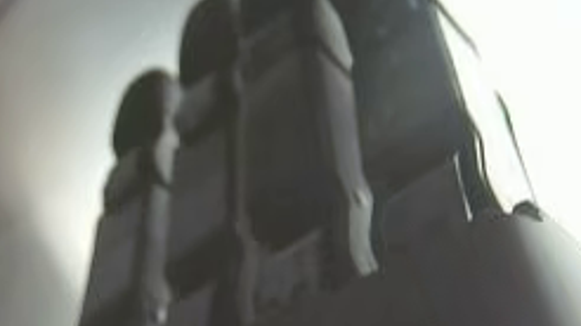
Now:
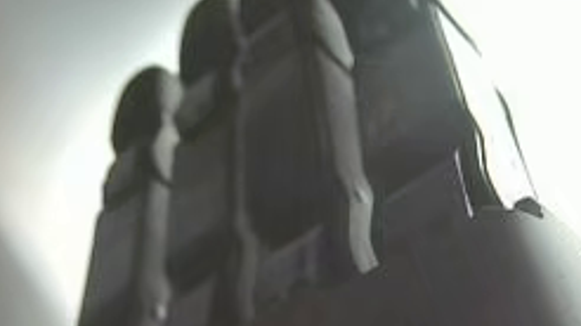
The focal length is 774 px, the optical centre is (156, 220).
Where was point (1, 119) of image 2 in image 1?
[49, 118]
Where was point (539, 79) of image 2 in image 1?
out of view
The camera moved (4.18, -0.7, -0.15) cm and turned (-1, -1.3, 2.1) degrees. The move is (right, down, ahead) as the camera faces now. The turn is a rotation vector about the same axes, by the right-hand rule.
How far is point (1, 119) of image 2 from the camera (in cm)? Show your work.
In image 1: (49, 118)
Lens distortion: small
With the camera's turn undone = (49, 118) rotated by (1, 1.3, -2.1) degrees = (63, 108)
Parallax in x = 63 − 1 = 62 px
Pixels from centre = 63 − 156 = -93 px
Depth = (focal length × move right − pixels from centre × move ahead) / parallax = (774 × 4.18 − (-93) × (-0.15)) / 62 = (3235.32 − 13.95) / 62 = 3221.37 / 62 = 52.0 cm
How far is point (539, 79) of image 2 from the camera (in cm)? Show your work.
In image 1: out of view, so can't triangulate
Depth by eye ≈ 40.6 cm
